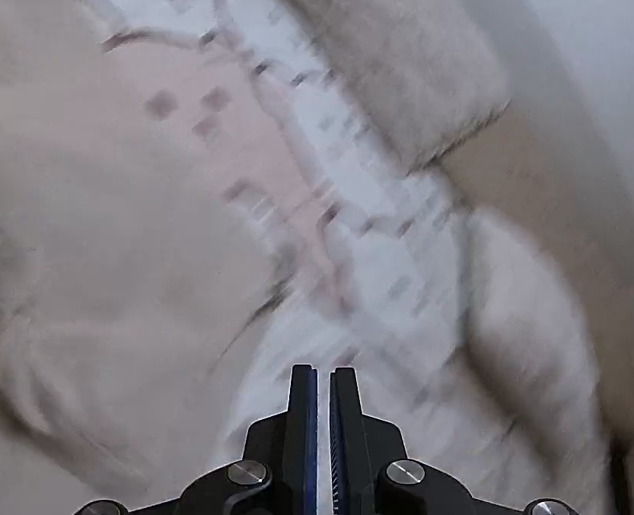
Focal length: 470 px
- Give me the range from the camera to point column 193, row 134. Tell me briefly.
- Its depth is about 433 mm.
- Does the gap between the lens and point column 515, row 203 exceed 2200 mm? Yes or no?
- no
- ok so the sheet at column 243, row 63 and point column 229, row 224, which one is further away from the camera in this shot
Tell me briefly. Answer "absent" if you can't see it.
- The sheet at column 243, row 63 is further.
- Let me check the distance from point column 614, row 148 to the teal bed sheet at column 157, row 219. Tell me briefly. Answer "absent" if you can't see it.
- absent
